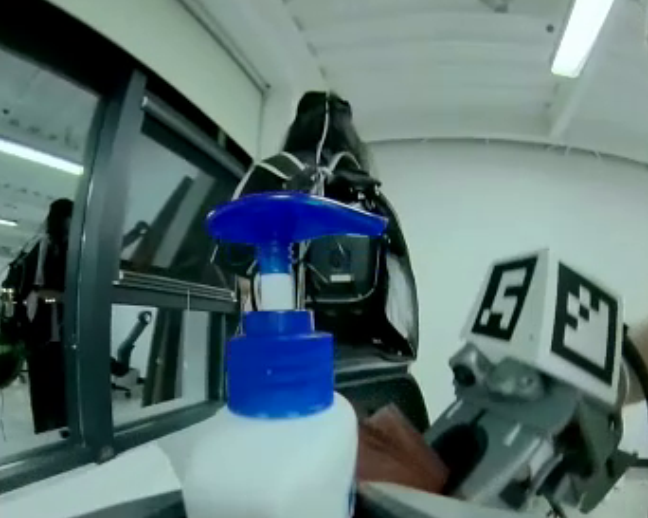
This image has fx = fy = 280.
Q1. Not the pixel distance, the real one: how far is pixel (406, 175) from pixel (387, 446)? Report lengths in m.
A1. 2.72 meters.

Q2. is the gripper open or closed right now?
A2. hard to tell from here

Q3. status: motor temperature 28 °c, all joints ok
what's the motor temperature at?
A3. the motor temperature is 28 °c.

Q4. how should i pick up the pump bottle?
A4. grip it around the white body and keep it upright, without pressing down on the pump head.

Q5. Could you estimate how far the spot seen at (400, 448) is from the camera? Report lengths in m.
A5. 0.14 meters.

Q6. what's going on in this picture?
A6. a white bottle with a blue pump top is right in front of the camera, with a grey device carrying black and white square markers on the right, dark-framed windows on the left and someone or something dressed in black behind it.

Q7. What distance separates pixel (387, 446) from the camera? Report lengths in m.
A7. 0.15 meters.

